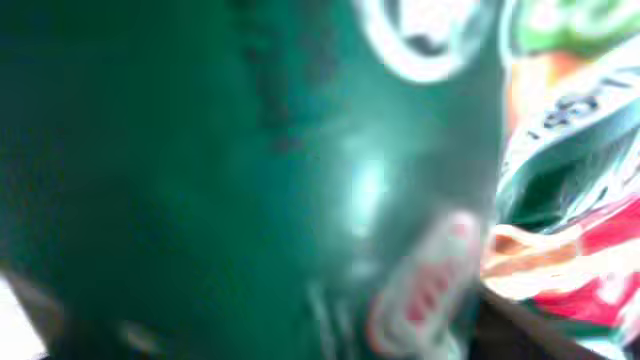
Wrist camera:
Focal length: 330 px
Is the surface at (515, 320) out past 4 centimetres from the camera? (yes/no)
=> Yes
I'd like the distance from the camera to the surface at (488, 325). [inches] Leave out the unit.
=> 2.7
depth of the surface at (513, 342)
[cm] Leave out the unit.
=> 6.1
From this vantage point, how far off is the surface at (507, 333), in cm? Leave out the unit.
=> 6.4
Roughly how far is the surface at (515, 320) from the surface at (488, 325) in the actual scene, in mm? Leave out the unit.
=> 5
